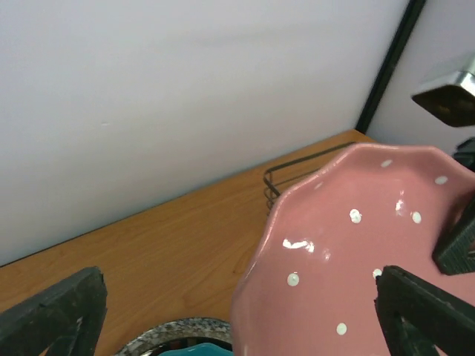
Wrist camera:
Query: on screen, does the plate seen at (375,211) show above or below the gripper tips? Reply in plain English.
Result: The plate seen at (375,211) appears above the gripper tips in the 2D image.
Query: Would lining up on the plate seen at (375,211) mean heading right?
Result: Yes.
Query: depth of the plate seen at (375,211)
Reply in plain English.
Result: About 6.1 inches.
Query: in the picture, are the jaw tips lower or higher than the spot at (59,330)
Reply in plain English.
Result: In the picture, the jaw tips appear higher than the spot at (59,330).
